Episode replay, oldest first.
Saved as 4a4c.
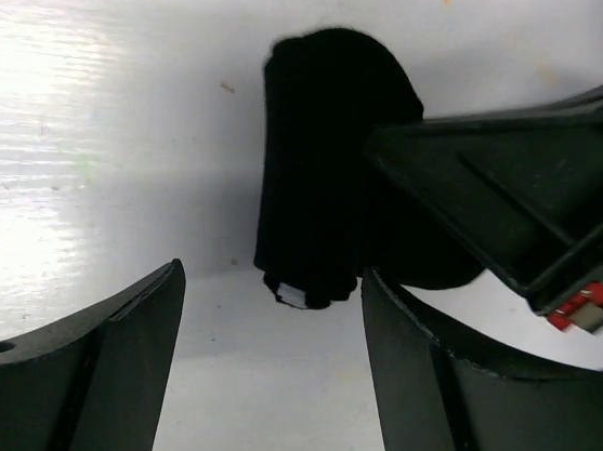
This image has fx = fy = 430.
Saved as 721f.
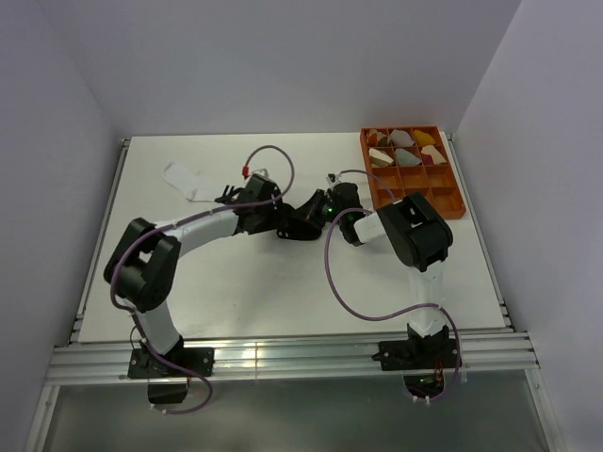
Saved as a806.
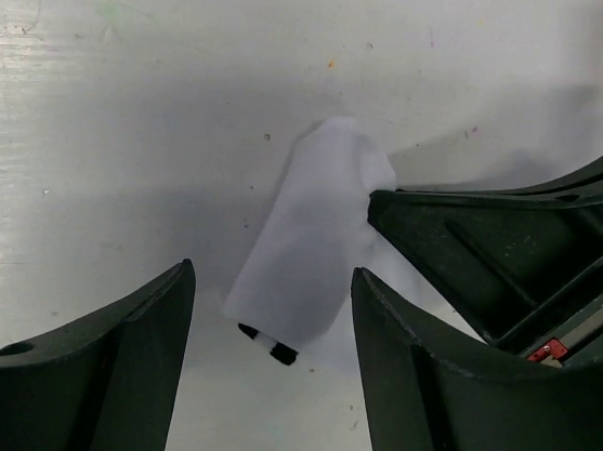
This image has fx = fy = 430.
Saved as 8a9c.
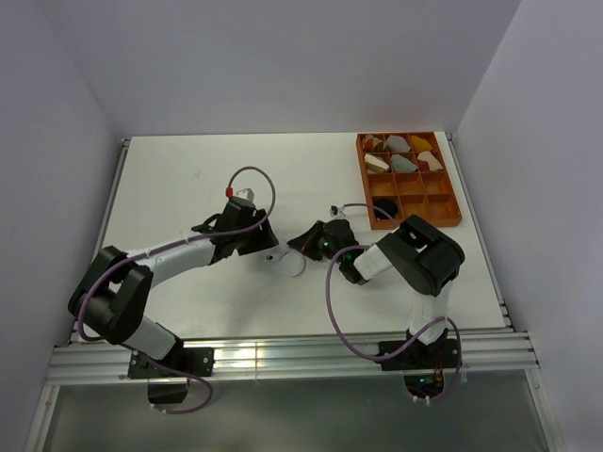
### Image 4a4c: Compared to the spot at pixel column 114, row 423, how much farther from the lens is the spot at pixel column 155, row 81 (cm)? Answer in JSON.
{"value_cm": 7.0}

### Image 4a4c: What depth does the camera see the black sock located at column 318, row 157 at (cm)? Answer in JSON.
{"value_cm": 18.0}

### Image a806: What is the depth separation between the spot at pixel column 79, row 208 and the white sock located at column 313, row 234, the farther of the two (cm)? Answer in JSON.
{"value_cm": 4.9}

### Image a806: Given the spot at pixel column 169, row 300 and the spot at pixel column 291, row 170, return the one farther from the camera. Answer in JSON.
{"value": "spot at pixel column 291, row 170"}

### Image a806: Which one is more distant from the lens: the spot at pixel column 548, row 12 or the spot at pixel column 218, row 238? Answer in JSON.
{"value": "spot at pixel column 548, row 12"}

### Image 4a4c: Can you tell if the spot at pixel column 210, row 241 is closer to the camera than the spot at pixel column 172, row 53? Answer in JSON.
{"value": false}

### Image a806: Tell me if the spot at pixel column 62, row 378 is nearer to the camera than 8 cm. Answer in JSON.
{"value": true}

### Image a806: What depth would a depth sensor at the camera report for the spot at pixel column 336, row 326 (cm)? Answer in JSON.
{"value_cm": 22.8}

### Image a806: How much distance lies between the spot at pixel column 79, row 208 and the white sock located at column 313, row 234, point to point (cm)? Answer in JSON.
{"value_cm": 10.2}

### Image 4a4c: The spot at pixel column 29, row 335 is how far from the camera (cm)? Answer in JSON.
{"value_cm": 8.4}

